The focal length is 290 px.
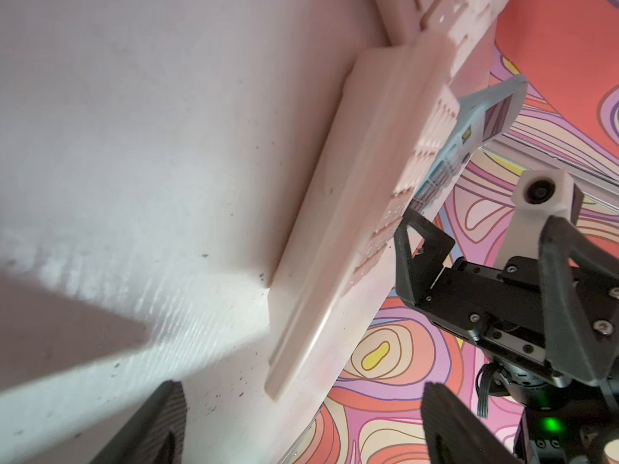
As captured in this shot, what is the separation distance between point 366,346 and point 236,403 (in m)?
0.572

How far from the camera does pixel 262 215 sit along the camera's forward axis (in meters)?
0.111

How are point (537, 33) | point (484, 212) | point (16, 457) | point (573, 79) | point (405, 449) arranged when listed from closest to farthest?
point (16, 457) < point (537, 33) < point (573, 79) < point (484, 212) < point (405, 449)

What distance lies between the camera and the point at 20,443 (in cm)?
7.9

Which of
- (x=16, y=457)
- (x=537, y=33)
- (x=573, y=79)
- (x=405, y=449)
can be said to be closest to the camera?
(x=16, y=457)

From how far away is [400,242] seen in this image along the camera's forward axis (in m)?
0.240

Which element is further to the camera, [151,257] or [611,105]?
[611,105]

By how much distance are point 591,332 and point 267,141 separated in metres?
0.195

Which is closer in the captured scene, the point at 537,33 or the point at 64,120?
the point at 64,120

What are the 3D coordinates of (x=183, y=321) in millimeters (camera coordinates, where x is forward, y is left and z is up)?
(107, 45, -31)

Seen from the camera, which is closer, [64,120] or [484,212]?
[64,120]

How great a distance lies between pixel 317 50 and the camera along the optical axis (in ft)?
0.289

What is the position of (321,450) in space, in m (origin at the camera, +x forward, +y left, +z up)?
(0.776, -0.034, -0.553)

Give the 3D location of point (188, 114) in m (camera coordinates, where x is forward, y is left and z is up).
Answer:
(0.068, 0.027, 0.025)

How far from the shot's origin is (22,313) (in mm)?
63

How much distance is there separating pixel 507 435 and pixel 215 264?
2.401 ft

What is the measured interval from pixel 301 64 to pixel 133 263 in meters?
0.070

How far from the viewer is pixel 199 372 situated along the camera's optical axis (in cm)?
13.6

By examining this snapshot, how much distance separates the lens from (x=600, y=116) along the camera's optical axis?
0.345m

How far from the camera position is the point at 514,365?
205 mm

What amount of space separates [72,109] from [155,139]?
0.050 feet

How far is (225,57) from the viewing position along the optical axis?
0.067 m

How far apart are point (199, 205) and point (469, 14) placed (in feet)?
0.436
